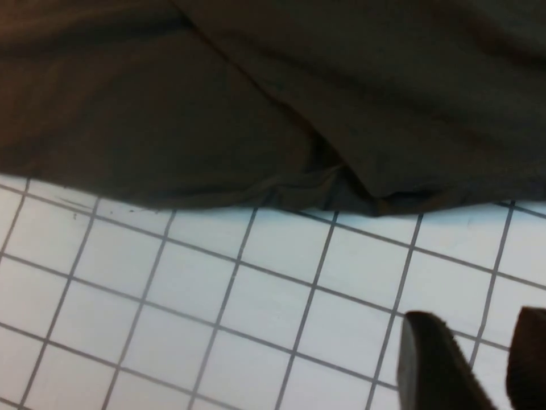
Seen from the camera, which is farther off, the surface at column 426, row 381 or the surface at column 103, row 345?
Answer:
the surface at column 103, row 345
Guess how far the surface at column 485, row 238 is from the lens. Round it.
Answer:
12 inches
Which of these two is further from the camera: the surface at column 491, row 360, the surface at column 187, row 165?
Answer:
the surface at column 187, row 165
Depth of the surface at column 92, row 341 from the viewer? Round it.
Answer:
12 inches
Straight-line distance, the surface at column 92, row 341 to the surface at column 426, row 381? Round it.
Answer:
11 inches
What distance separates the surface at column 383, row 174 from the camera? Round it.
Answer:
12 inches
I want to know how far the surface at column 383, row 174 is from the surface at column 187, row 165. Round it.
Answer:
5 inches
